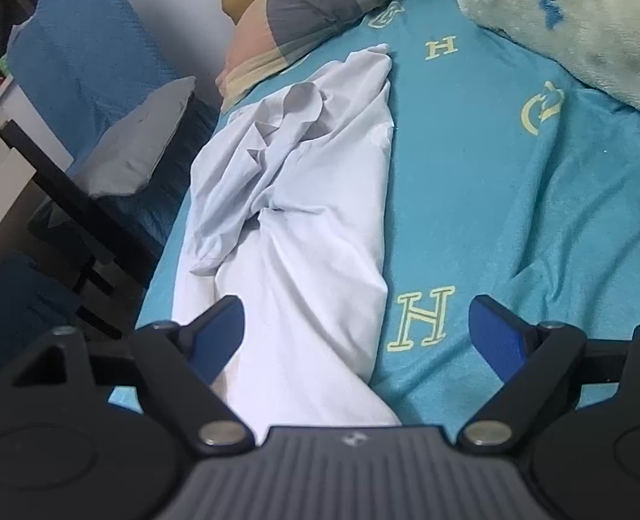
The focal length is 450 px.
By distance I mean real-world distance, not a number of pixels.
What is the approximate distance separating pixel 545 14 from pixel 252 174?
1.062 feet

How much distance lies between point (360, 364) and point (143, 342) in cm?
20.7

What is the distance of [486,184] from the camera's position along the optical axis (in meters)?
0.332

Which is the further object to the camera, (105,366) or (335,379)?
(335,379)

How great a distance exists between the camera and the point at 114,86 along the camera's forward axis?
1156 millimetres

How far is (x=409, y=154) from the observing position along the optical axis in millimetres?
406

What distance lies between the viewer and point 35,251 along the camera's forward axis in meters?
1.404

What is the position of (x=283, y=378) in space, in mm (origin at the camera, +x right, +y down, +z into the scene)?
(-24, 76, 282)

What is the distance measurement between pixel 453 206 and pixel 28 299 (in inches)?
46.52

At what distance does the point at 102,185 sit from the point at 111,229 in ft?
0.335

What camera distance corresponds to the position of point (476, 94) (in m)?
0.406

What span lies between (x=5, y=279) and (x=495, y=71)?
1.250 m

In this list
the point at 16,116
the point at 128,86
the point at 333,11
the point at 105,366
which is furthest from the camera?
the point at 16,116

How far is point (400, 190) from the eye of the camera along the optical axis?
1.252 feet

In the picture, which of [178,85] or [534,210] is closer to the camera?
[534,210]

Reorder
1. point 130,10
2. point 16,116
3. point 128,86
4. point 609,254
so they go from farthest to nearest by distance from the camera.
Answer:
point 16,116 > point 128,86 > point 130,10 > point 609,254

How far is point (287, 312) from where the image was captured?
308 millimetres

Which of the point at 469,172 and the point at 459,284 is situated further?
the point at 469,172

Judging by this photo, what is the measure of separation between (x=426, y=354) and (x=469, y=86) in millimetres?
292

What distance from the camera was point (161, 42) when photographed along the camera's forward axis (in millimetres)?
1244

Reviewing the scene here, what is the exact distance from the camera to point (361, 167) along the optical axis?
0.399 meters

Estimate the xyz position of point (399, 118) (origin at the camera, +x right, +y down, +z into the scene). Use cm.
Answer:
(8.2, -14.6, 45.0)

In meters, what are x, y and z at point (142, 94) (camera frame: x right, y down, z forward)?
(-0.507, -0.447, 1.144)
